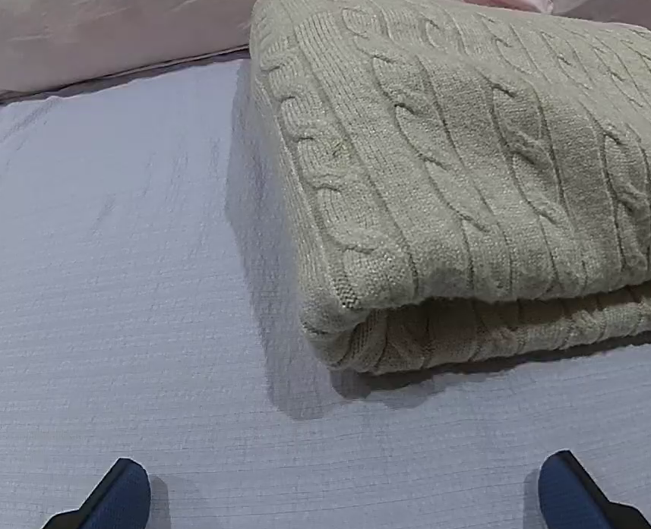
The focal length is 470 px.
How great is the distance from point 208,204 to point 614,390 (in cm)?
16.0

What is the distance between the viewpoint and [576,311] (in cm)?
12.8

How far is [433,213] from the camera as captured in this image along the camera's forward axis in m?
0.107

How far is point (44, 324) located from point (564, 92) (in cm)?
18.9

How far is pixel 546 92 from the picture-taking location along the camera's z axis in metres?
0.121

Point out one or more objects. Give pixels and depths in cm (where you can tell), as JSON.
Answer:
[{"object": "beige cable-knit sweater", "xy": [507, 154]}, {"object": "lavender bed sheet", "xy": [5, 329], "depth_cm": 14.3}]

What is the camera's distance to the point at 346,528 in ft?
0.324

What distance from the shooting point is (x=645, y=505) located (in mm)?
94

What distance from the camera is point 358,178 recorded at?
11.1 cm

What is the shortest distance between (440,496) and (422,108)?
0.101m

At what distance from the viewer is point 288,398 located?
124 millimetres

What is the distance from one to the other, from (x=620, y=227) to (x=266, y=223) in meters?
0.120

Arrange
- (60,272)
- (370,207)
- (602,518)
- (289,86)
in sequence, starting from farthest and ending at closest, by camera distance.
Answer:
(60,272)
(289,86)
(370,207)
(602,518)

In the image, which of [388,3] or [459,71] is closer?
[459,71]

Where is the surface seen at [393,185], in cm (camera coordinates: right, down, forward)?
(1.6, -1.9, 11.1)

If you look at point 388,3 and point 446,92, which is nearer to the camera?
point 446,92

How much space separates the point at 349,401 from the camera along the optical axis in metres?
0.123

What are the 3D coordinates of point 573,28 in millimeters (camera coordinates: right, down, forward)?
(121, -124, 192)
